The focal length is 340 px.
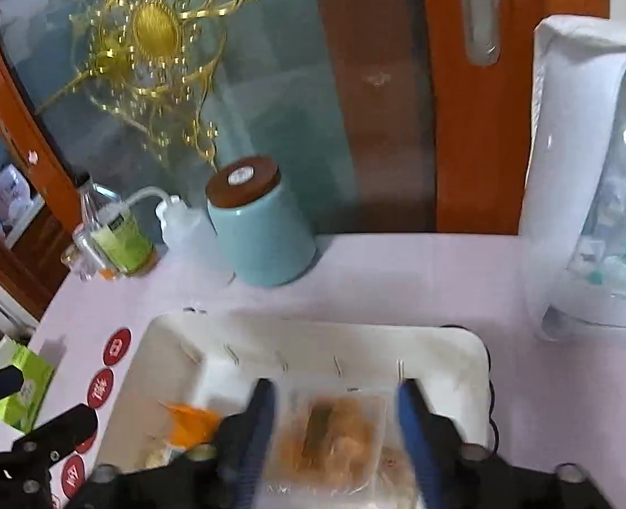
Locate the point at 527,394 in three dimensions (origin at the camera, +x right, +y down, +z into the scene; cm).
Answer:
(20.2, 12.6, 25.5)

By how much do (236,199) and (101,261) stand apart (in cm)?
32.8

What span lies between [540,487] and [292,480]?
0.223 m

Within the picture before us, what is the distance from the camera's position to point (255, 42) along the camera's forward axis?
0.327m

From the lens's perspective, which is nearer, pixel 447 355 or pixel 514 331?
pixel 447 355

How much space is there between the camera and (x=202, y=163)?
0.463 m

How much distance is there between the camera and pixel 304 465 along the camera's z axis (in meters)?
0.227

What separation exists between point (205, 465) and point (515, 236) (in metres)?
0.440

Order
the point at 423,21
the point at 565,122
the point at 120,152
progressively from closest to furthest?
the point at 565,122, the point at 423,21, the point at 120,152

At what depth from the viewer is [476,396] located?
20.6cm

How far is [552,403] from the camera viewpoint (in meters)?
0.239

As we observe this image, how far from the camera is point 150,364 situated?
1.000ft

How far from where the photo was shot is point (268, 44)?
328 millimetres

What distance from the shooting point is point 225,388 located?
1.108ft

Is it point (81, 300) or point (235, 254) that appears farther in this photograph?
point (81, 300)

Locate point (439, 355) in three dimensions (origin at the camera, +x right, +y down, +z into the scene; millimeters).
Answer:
(104, 81, 256)

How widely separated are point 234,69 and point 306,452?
1.316 ft

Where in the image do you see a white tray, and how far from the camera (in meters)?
(313, 330), 0.274 meters
